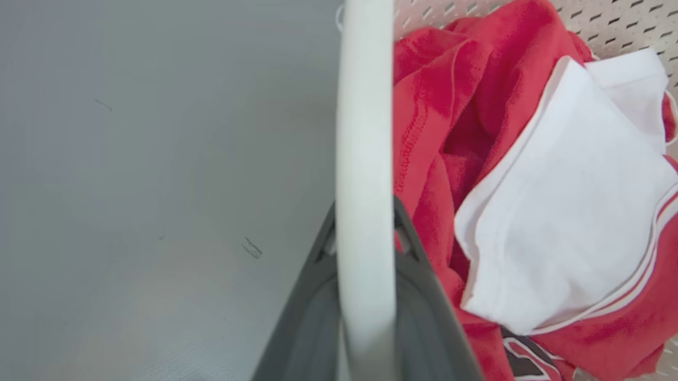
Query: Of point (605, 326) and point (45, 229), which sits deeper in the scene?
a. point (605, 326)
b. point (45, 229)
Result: b
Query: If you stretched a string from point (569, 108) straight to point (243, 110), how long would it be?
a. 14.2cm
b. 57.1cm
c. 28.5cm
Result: c
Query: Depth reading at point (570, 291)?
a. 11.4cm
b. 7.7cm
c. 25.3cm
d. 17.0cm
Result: d
